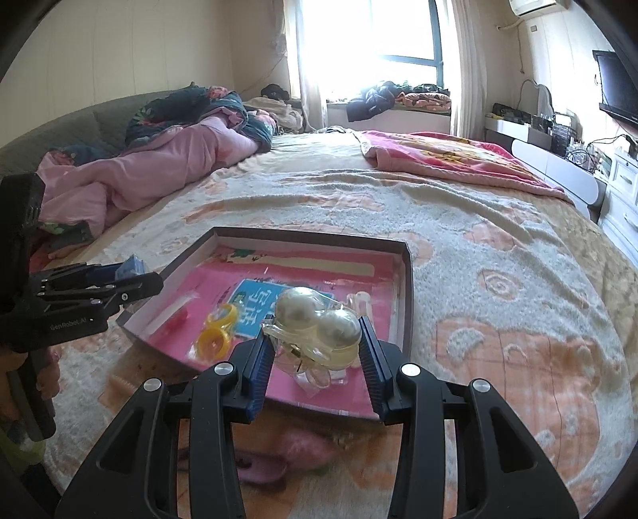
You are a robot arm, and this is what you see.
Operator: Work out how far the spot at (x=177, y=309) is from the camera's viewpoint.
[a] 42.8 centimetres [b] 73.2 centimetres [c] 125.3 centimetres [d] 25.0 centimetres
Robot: d
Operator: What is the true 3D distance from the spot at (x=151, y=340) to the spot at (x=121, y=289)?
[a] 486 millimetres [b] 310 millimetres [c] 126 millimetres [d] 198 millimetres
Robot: c
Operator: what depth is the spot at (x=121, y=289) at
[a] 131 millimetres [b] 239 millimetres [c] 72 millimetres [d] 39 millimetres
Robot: a
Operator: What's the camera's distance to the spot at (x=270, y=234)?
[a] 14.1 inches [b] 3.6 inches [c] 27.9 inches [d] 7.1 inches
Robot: a
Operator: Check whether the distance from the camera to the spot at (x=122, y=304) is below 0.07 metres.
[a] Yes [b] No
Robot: b
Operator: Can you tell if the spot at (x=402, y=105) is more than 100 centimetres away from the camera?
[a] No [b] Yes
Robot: b
